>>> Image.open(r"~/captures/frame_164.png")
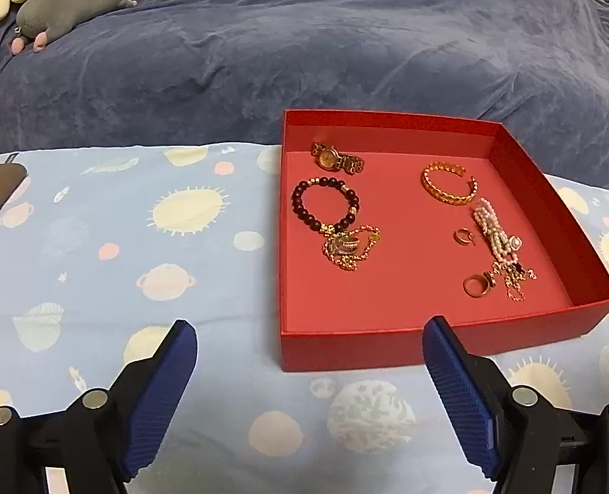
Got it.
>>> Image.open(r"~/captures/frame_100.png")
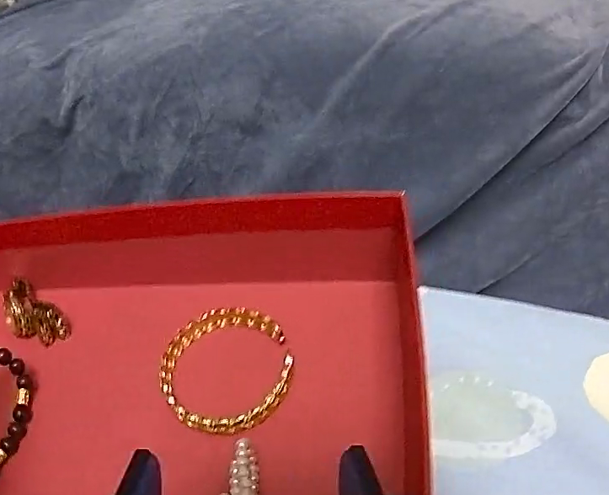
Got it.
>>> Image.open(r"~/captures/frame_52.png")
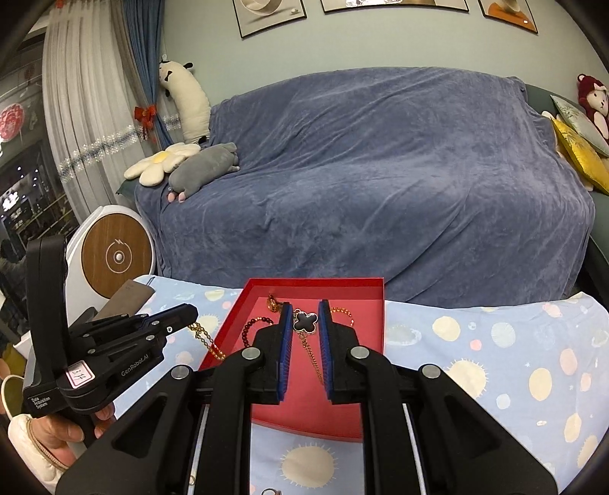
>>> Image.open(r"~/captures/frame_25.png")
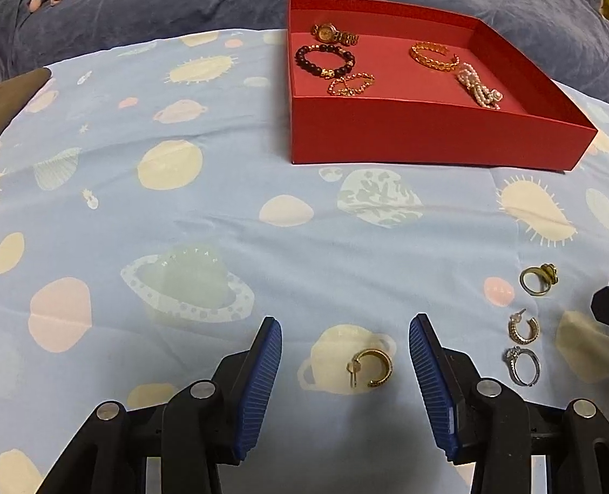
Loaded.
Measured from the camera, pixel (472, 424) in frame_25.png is 6.5cm away.
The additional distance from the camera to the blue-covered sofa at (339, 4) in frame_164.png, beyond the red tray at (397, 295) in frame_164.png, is 58.3cm.
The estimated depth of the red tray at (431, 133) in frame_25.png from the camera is 18.6cm.
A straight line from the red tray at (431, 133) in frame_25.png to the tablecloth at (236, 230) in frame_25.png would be 12.9cm long.
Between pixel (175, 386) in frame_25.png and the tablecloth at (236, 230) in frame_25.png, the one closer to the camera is pixel (175, 386) in frame_25.png.
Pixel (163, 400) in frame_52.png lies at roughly 5.2cm from the camera.
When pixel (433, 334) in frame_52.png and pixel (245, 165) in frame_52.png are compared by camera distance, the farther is pixel (245, 165) in frame_52.png.
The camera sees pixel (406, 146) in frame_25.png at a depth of 19.5cm.
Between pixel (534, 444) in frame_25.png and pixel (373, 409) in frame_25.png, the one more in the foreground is pixel (534, 444) in frame_25.png.
